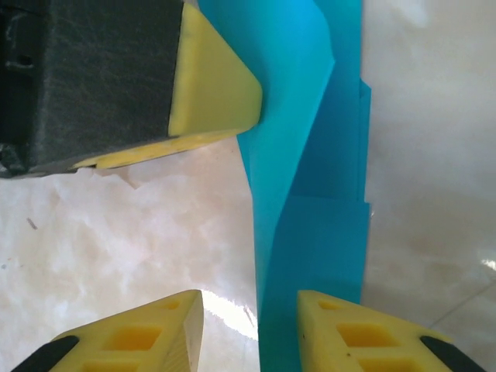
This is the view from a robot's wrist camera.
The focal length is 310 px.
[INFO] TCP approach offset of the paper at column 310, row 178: 3.1 cm
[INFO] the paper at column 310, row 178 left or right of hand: right
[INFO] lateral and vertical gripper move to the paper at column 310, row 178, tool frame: right by 2.2 cm, then up by 2.8 cm
